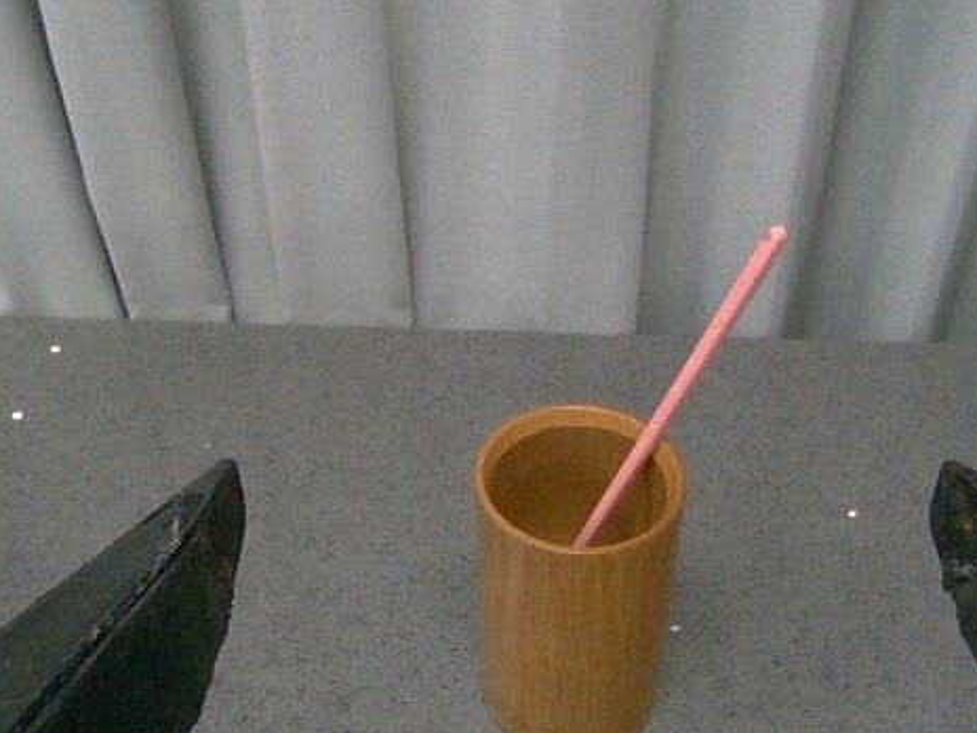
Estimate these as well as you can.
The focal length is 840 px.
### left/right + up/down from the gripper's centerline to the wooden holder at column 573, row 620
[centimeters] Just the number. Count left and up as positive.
[-1.8, -18.2]

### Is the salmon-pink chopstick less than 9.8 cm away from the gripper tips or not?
No.

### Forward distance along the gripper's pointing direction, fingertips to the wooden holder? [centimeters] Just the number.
12.6

